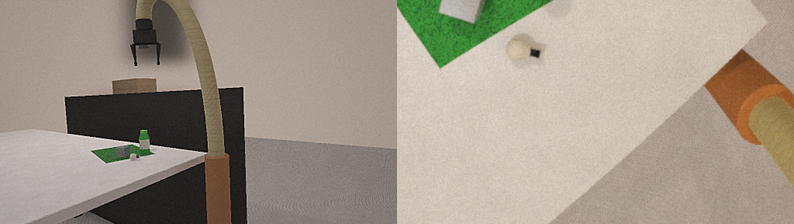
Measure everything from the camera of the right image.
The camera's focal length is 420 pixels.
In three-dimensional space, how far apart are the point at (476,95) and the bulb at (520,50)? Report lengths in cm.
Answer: Around 9 cm.
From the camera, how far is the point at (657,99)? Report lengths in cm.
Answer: It's about 52 cm away.
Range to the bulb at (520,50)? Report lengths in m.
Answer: That's 0.45 m.
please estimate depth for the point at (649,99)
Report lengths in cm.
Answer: The depth is 52 cm.
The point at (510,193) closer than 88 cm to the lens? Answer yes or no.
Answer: yes
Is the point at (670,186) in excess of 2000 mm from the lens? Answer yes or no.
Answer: no
